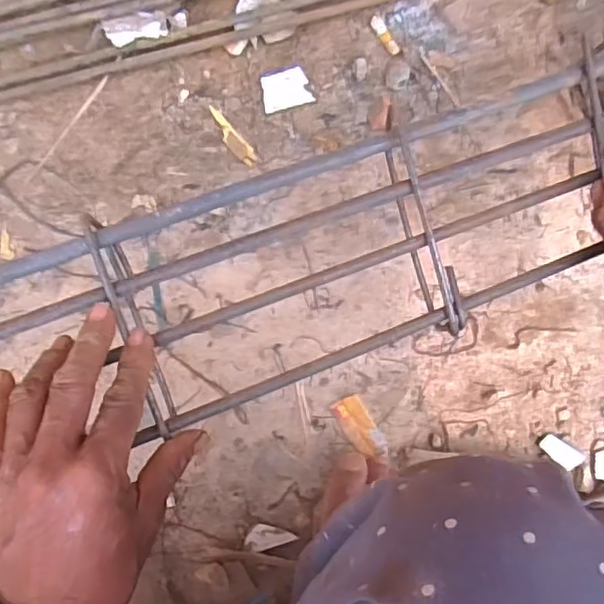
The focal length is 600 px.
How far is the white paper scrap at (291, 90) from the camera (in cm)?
56.4
